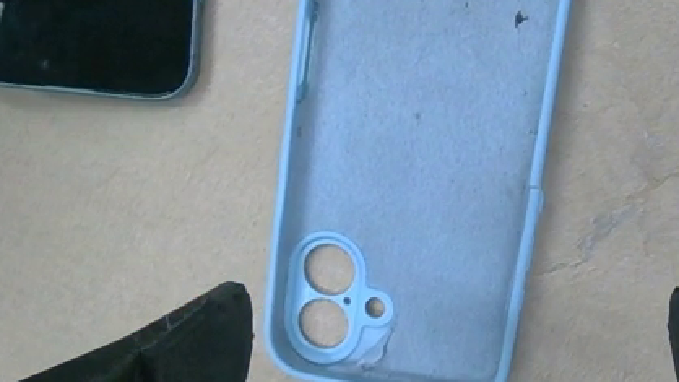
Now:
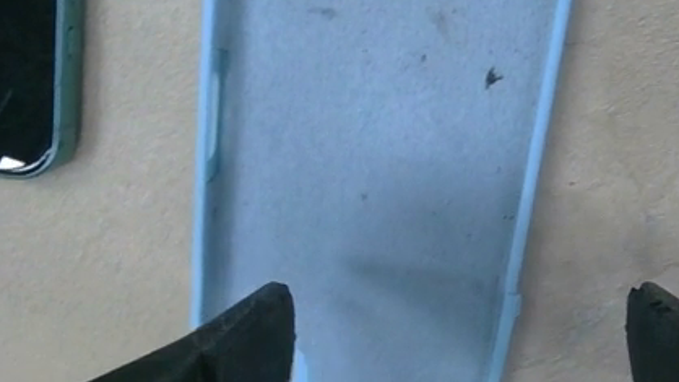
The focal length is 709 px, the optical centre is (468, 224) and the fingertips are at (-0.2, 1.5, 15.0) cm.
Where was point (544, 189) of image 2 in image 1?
[561, 110]
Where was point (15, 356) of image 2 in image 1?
[127, 267]
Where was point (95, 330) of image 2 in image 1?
[193, 242]
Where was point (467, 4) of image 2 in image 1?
out of view
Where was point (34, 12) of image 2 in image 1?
out of view
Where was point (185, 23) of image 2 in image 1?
out of view
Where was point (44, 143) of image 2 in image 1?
[181, 75]
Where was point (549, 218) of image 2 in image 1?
[567, 136]
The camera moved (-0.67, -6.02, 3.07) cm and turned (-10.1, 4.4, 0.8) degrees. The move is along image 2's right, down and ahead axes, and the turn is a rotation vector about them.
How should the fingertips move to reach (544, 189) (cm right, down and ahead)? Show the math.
Match in image 1: (561, 110)
Lens distortion: small
Corrected for the turn = (561, 110) rotated by (10.1, -4.4, -0.8) degrees = (506, -23)
Disparity in y = -23 - 189 = -212 px
Pixels from centre = -23 - 224 = -247 px
Depth = (focal length · move down - pixels from centre · move ahead) / disparity = (709 · (-6.02) - (-247) · 3.07) / (-212) = (-4268.18 - (-758.29)) / (-212) = -3509.89 / (-212) = 16.6 cm
Right of the camera = (x - centre x) · depth / focal length = (544 - 468) · 16.6 / 709 = 1.8 cm
Down from the camera = (y - centre y) · depth / focal length = (189 - 224) · 16.6 / 709 = -0.8 cm
Offset = (right, down, depth) - fingertips = (1.8, -0.8, 16.6) - (-0.2, 1.5, 15.0) = (2.0, -2.3, 1.6) cm
Between the fingers? no
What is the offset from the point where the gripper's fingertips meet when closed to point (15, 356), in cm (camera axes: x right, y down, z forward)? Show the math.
Match in image 1: (127, 267)
Lens distortion: small
Corrected for the turn = (127, 267) rotated by (10.1, -4.4, -0.8) degrees = (55, 146)
Disparity in y = 146 - 356 = -210 px
Pixels from centre = 146 - 224 = -78 px
Depth = (focal length · move down - pixels from centre · move ahead) / disparity = (709 · (-6.02) - (-78) · 3.07) / (-210) = (-4268.18 - (-239.46)) / (-210) = -4028.72 / (-210) = 19.2 cm
Right of the camera = (x - centre x) · depth / focal length = (15 - 468) · 19.2 / 709 = -12.3 cm
Down from the camera = (y - centre y) · depth / focal length = (356 - 224) · 19.2 / 709 = 3.6 cm
Offset = (right, down, depth) - fingertips = (-12.3, 3.6, 19.2) - (-0.2, 1.5, 15.0) = (-12.1, 2.1, 4.2) cm
Between the fingers? no
